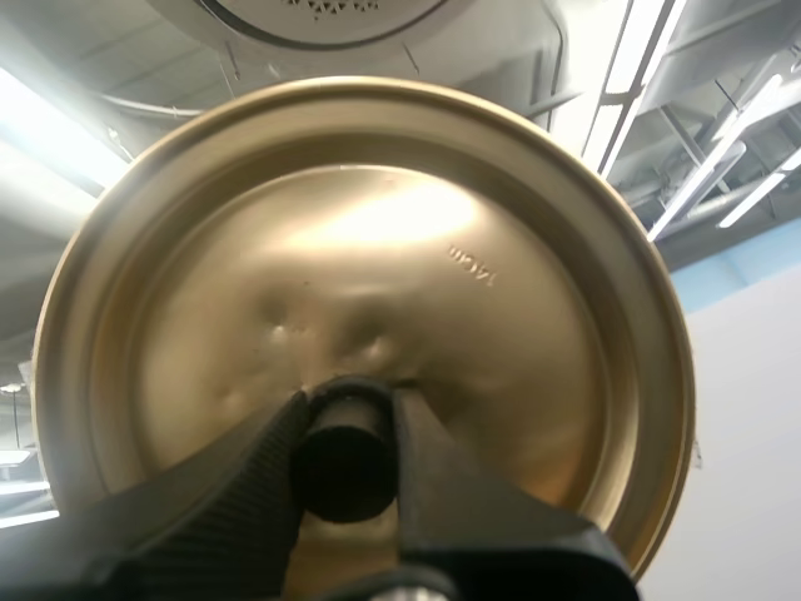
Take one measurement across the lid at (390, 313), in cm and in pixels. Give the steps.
Actual span ≈ 16.6 cm
Edges: (57, 276), (687, 346)
Span in the image = sqrt((687 - 57)^2 + (346 - 276)^2) = 634 px
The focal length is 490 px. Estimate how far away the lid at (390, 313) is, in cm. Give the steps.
Distance = focal length * actual span / span in the image = 490 * 16.6 / 634 = 12.8 cm
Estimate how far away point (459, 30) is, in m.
1.66
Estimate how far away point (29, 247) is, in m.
2.06
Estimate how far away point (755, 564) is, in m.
0.40
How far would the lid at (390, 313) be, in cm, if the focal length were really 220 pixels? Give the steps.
Distance = focal length * actual span / span in the image = 220 * 16.6 / 634 = 5.8 cm
